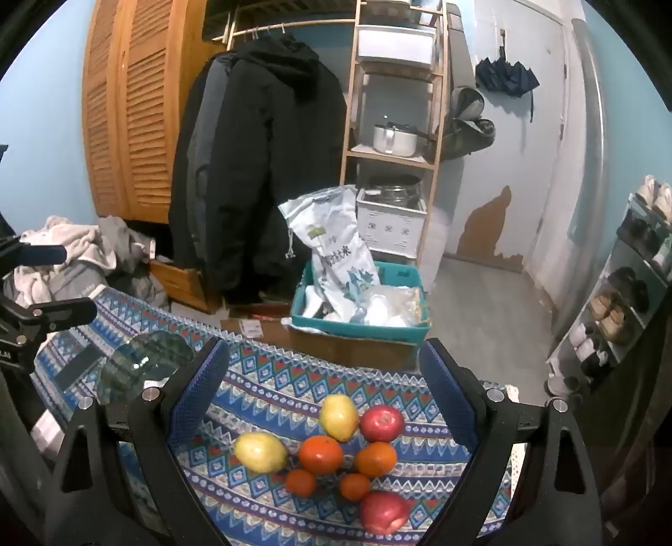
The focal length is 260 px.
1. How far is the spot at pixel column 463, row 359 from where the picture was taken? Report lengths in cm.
Approximately 93.3 cm.
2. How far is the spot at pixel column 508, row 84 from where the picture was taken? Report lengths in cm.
Approximately 88.7 cm.
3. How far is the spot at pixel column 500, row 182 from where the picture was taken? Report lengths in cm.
Approximately 127.4 cm.
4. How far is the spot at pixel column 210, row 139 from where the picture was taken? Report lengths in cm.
Approximately 58.6 cm.
